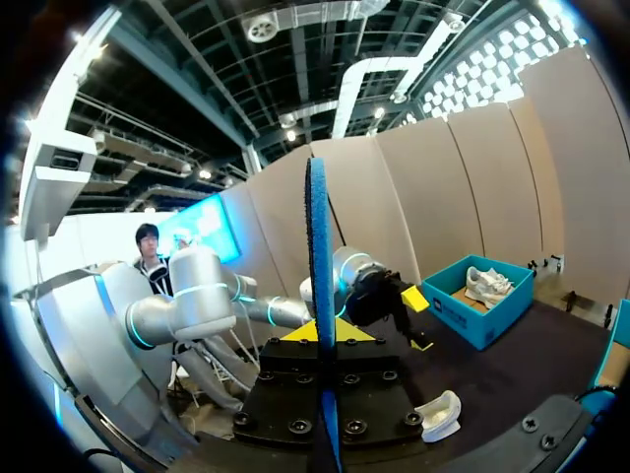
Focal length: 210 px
Prompt: Tell me the distance from the viewpoint to pixel (424, 110). [m] Round it.
Response: around 4.4 m

Prompt: Tell me the distance from the viewpoint to pixel (252, 109). [m] Round it.
Response: around 4.5 m

Prompt: Tell me the distance from the viewpoint to pixel (357, 116). [m] Round it.
Response: around 5.2 m

Prompt: Tell me the distance from the viewpoint to pixel (408, 136). [m] Round it.
Response: around 1.8 m

Prompt: Tell me the distance from the viewpoint to pixel (284, 249). [m] Round it.
Response: around 2.0 m

Prompt: Tell me the distance from the viewpoint to pixel (399, 159). [m] Round it.
Response: around 1.8 m

Prompt: Distance of pixel (399, 159) relative to the insole at (321, 297) (m)? Round it.
Response: around 2.1 m

